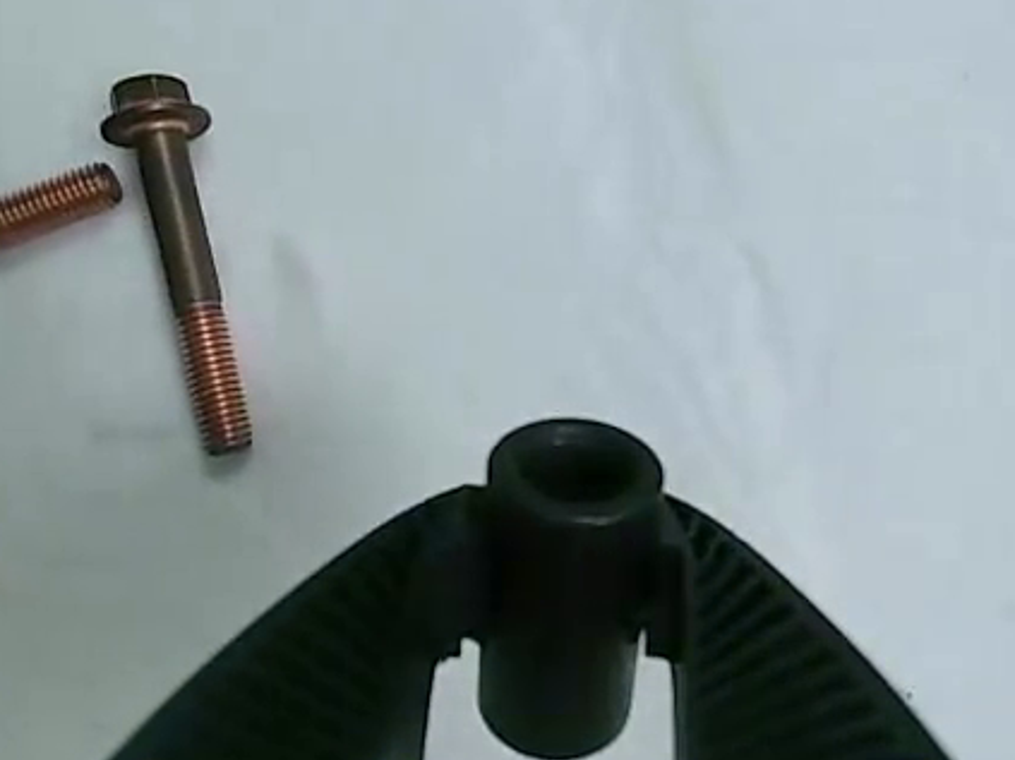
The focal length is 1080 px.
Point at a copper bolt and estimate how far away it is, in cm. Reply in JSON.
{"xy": [154, 118], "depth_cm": 20.0}
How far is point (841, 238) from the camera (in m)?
0.20
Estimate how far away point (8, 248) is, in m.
0.21
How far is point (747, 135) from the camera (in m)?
0.21
